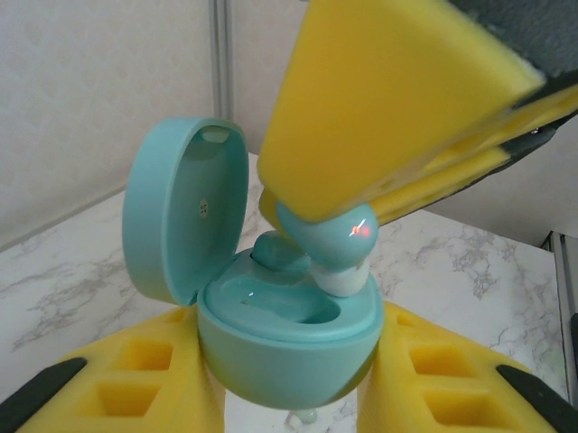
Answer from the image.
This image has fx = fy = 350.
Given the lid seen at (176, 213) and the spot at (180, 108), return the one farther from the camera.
the spot at (180, 108)

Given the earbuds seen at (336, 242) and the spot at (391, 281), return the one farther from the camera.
the spot at (391, 281)

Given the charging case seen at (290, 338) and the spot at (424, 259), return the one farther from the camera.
the spot at (424, 259)

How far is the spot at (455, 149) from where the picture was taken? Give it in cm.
5.8cm

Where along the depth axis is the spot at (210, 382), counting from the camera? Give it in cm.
7.1cm

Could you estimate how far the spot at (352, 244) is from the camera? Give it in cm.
6.1cm

